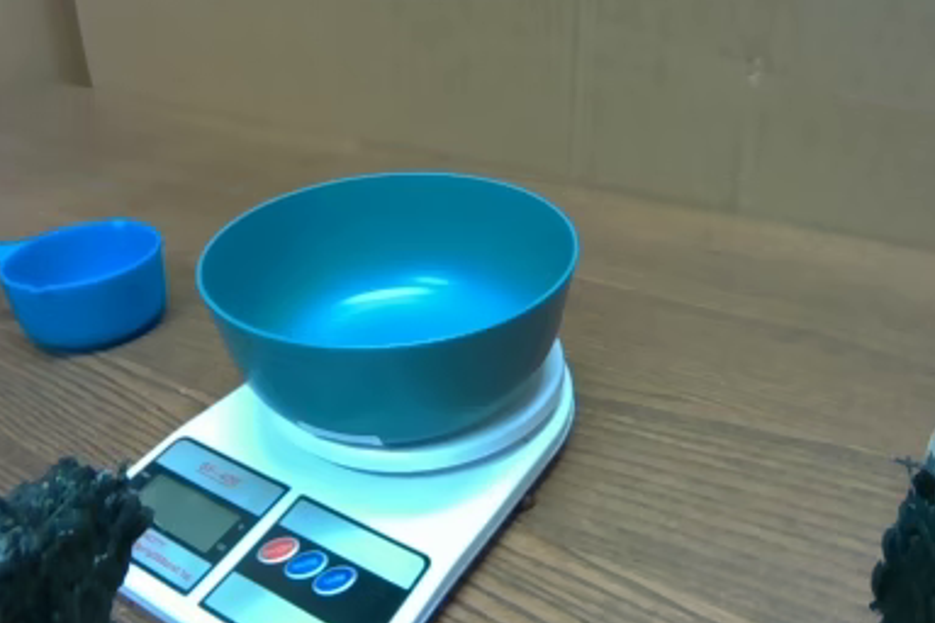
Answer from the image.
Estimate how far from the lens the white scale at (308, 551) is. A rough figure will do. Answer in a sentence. The depth is 12 in.
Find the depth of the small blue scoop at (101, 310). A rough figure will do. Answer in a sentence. It's roughly 18 in from the lens.
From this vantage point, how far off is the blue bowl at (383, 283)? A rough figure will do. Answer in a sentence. It's about 17 in away.
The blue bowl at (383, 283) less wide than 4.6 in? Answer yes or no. No.
